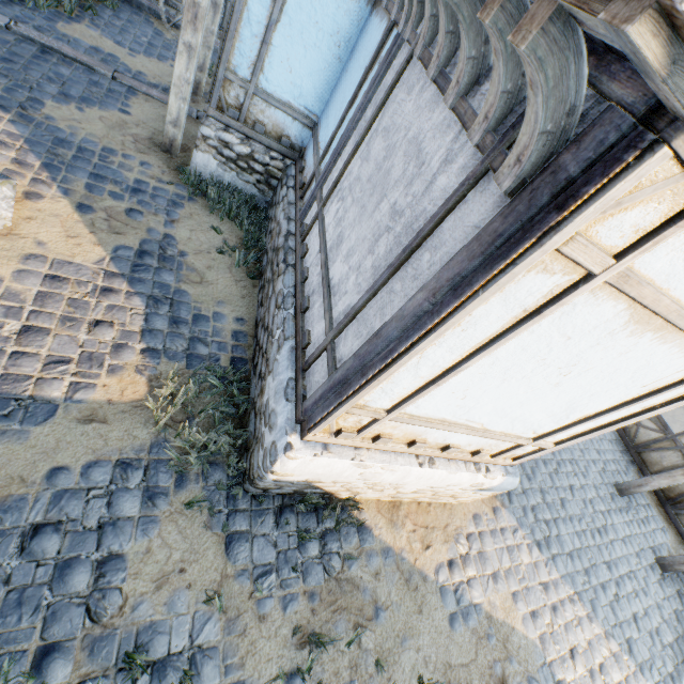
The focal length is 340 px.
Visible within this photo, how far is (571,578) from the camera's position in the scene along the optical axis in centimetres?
530

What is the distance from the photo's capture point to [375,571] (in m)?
3.79

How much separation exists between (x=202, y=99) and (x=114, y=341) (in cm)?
654

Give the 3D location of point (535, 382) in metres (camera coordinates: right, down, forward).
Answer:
(1.49, 0.31, 2.62)

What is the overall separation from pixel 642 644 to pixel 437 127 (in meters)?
7.95

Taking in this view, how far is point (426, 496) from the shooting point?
4395mm

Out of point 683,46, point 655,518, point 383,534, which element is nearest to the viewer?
point 683,46

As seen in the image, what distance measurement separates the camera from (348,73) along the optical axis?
464cm

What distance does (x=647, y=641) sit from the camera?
17.7 ft

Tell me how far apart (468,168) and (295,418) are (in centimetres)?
239

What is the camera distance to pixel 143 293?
4.19 m

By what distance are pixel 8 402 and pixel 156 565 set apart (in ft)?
6.23

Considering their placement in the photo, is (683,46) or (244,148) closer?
(683,46)

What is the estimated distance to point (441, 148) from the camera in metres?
2.29

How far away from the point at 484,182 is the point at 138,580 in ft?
12.5

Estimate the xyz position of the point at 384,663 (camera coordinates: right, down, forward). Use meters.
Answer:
(0.41, 3.08, 3.28)

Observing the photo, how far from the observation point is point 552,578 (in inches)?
201

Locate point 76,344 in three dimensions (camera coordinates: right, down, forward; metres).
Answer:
(-2.70, 0.03, 3.48)

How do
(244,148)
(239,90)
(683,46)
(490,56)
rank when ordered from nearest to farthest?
(683,46), (490,56), (239,90), (244,148)

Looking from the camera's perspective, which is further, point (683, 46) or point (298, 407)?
point (298, 407)

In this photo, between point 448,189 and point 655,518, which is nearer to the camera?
point 448,189

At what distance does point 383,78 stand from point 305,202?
6.11 ft

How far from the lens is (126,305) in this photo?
3.99 metres
